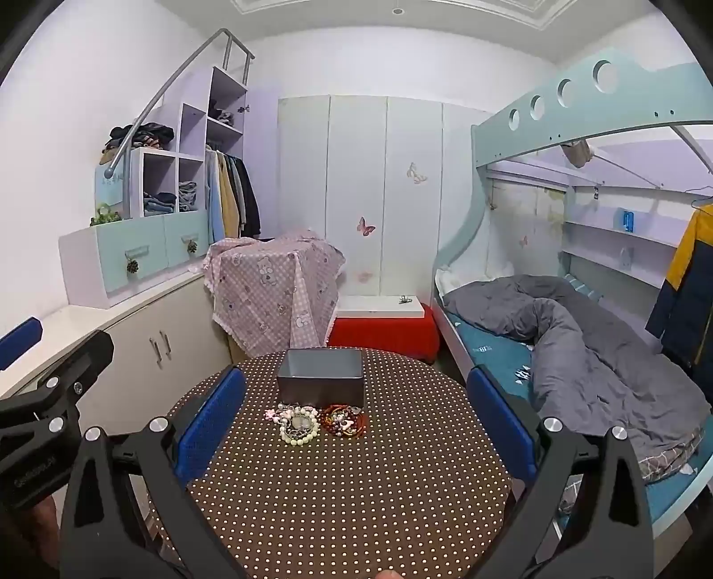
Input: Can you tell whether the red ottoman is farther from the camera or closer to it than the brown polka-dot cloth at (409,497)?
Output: Farther
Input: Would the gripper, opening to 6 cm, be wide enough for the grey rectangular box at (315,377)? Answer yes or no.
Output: No
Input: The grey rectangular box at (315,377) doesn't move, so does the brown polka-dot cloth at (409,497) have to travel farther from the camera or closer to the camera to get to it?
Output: Farther
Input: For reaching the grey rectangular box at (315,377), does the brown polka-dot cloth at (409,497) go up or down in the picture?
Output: Up
